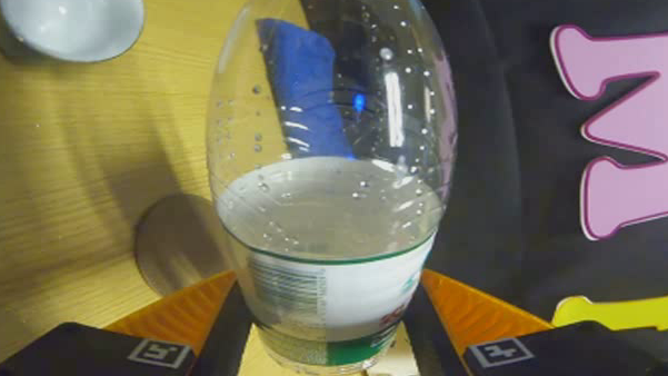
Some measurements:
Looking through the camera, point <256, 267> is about 96 mm away.
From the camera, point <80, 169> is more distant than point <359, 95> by 73 mm.
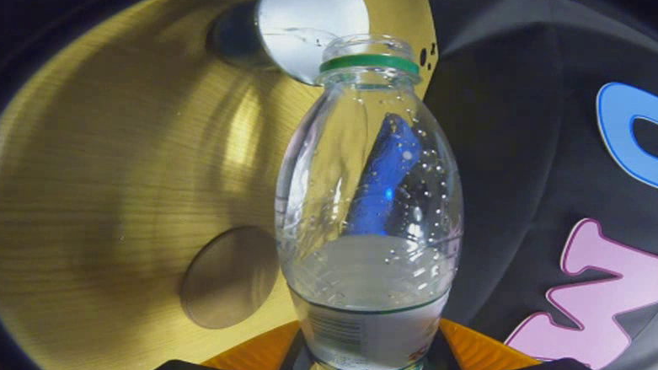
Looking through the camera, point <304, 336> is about 111 mm away.
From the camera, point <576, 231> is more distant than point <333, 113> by 208 mm.
